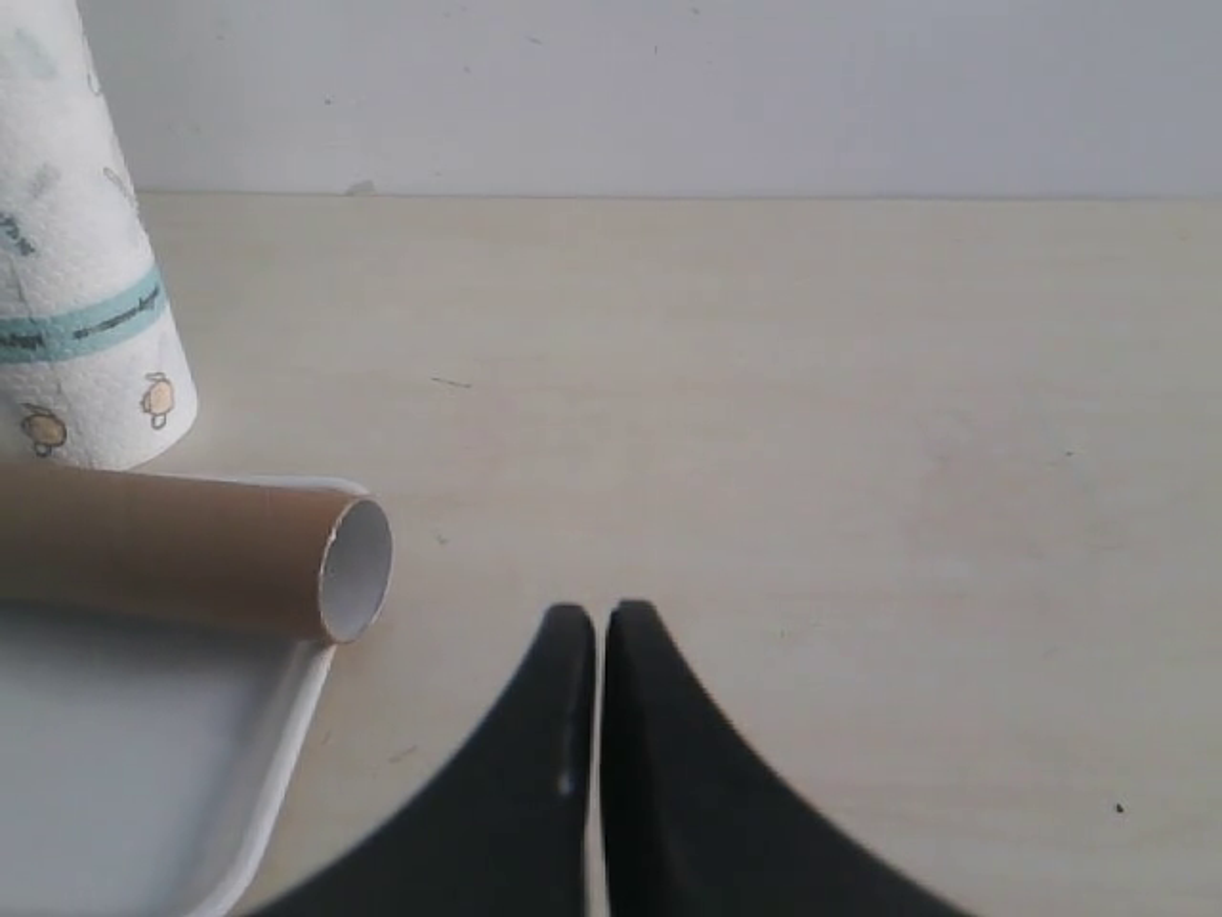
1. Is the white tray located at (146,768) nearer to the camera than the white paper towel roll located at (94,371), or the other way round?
white tray
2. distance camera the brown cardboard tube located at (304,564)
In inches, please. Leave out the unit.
11.6
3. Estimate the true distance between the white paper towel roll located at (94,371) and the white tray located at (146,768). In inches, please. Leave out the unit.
6.9
